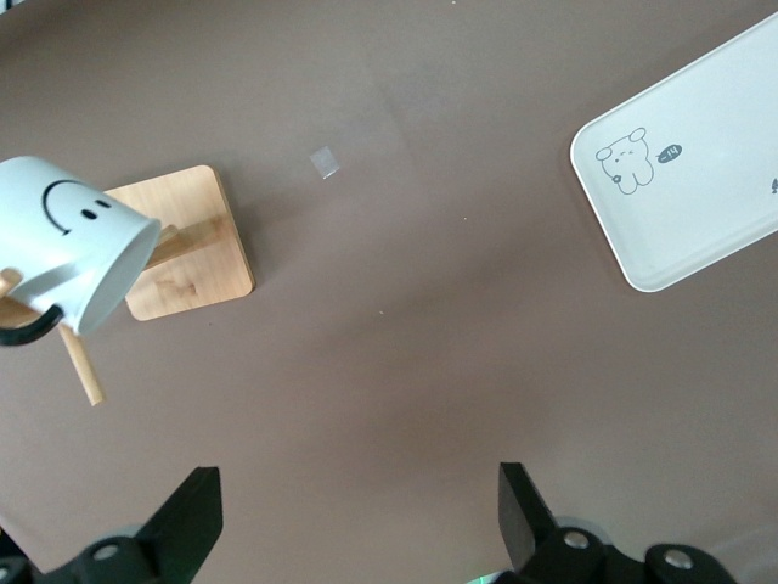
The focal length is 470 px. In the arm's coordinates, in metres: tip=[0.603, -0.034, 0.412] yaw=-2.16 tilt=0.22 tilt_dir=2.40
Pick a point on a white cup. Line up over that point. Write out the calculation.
White cup: at (79, 246)
Where the gripper would land: (395, 245)
Gap right in the picture ≈ -0.164 m
Gap up in the picture ≈ 0.062 m
Picture right, in the arm's axes = (cos(yaw), sin(yaw)) = (cos(-2.16), sin(-2.16)) = (-0.556, -0.831)
Picture up, in the arm's axes = (-sin(yaw), cos(yaw)) = (0.831, -0.556)
Move = gap right · picture right + gap up · picture up = -0.164 · (-0.556, -0.831) + 0.062 · (0.831, -0.556) = (0.143, 0.102) m
Target = tip + move = (0.603, -0.034) + (0.143, 0.102) = (0.746, 0.068) m
Distance to move = √(0.143² + 0.102²) = 0.176 m
Lined up to begin with (within 0.02 m)? 0.176 ≥ 0.02, so no
